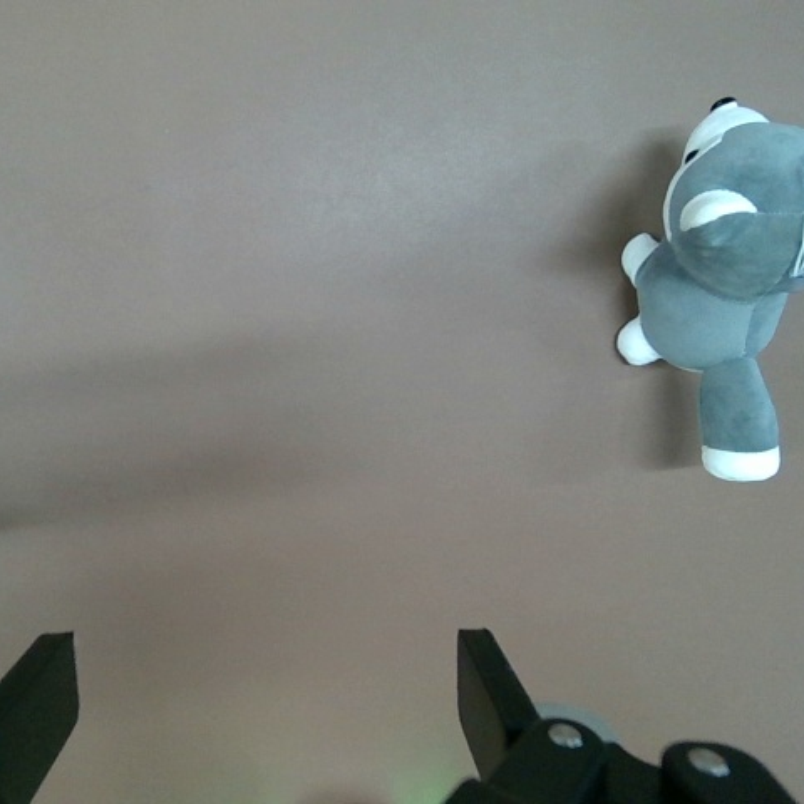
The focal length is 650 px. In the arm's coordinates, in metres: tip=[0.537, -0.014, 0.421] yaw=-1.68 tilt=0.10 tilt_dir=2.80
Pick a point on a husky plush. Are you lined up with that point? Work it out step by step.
Husky plush: at (754, 193)
Where the gripper would land: (304, 371)
Error right in the image: about 0.287 m
Error up in the image: about 0.134 m
Image right, in the arm's axes = (cos(yaw), sin(yaw)) = (cos(-1.68), sin(-1.68)) = (-0.109, -0.994)
Image up, in the arm's axes = (-sin(yaw), cos(yaw)) = (0.994, -0.109)
Move = error right * image right + error up * image up = 0.287 * (-0.109, -0.994) + 0.134 * (0.994, -0.109) = (0.102, -0.300) m
Target = tip + move = (0.537, -0.014) + (0.102, -0.300) = (0.639, -0.314) m
Length of the move = sqrt(0.102^2 + (-0.300)^2) = 0.317 m
Lined up (within 0.02 m)? 0.317 >= 0.02, so no
